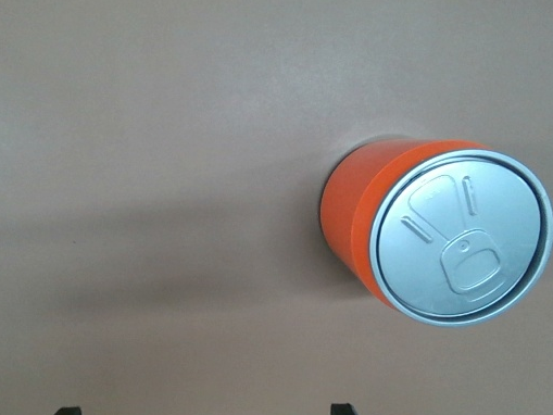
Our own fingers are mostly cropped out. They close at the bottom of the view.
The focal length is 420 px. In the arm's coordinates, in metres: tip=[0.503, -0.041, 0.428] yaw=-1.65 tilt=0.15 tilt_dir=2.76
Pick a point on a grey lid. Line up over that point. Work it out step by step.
Grey lid: pixel (463, 234)
Spot straight below the gripper: (237, 221)
Offset right in the picture ≈ 0.209 m
Offset up in the picture ≈ 0.022 m (as if seen from straight overhead; perspective puts the point's pixel below the landing spot)
Picture right, in the arm's axes = (cos(yaw), sin(yaw)) = (cos(-1.65), sin(-1.65)) = (-0.079, -0.997)
Picture up, in the arm's axes = (-sin(yaw), cos(yaw)) = (0.997, -0.079)
Move = offset right × picture right + offset up × picture up = 0.209 × (-0.079, -0.997) + 0.022 × (0.997, -0.079) = (0.005, -0.210) m
Target = tip + move = (0.503, -0.041) + (0.005, -0.210) = (0.508, -0.251) m
Length of the move = √(0.005² + (-0.210)²) = 0.210 m
Lined up before moving (within 0.02 m)? 0.210 ≥ 0.02, so no
